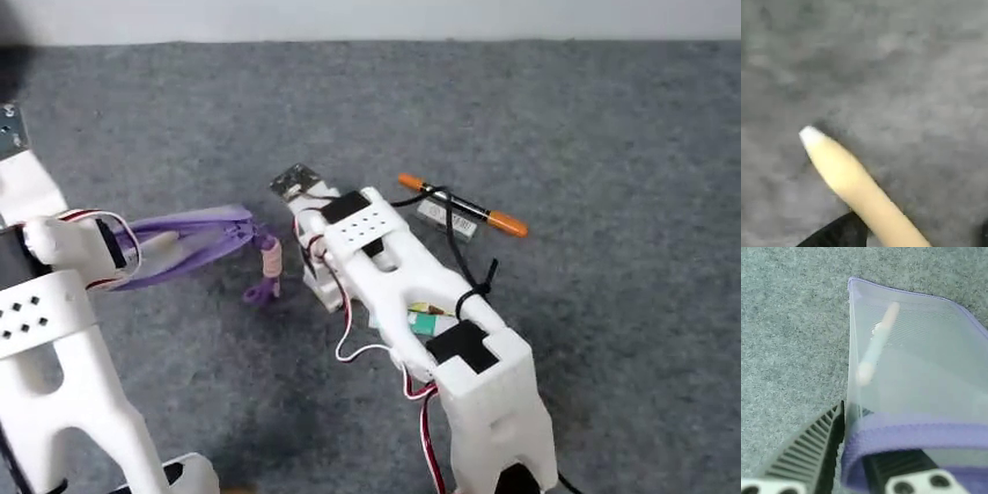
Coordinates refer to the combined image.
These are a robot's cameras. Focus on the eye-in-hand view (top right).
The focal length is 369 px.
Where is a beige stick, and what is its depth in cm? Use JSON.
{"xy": [875, 203], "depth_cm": 10.9}
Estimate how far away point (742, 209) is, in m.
0.116
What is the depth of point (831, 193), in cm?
11.3
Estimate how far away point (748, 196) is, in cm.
11.4
